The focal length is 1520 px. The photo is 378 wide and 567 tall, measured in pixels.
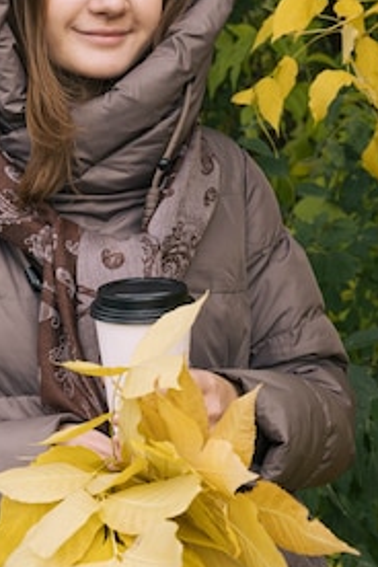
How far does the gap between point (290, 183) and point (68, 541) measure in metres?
2.04

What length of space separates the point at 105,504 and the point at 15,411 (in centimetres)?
51

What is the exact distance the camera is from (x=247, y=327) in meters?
1.99

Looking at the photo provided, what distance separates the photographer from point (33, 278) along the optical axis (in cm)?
180

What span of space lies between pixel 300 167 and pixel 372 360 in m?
0.47

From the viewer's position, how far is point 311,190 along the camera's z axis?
3038 mm

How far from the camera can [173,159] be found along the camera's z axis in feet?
6.32

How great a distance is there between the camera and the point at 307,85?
3.26 metres

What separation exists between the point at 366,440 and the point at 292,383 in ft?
3.56

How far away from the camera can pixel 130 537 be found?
1.33m

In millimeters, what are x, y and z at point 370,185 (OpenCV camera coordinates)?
(359, -193, 2994)

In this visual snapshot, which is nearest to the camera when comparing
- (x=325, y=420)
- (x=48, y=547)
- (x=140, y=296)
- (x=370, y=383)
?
(x=48, y=547)

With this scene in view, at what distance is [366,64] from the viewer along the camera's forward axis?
2.21m

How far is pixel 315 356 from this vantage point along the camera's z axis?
2.04 m

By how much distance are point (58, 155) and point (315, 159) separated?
1597 mm

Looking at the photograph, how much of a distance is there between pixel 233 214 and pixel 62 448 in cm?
69

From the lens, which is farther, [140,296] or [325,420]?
[325,420]

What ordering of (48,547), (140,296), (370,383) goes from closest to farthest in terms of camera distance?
(48,547) → (140,296) → (370,383)

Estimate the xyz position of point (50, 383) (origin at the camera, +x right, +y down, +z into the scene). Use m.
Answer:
(-0.16, 0.11, 1.74)

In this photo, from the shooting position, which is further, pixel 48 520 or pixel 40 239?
pixel 40 239

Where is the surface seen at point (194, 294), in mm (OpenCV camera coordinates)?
(6, 14, 1904)

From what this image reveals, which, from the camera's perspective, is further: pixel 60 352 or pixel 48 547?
pixel 60 352

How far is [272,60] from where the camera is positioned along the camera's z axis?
4.80m
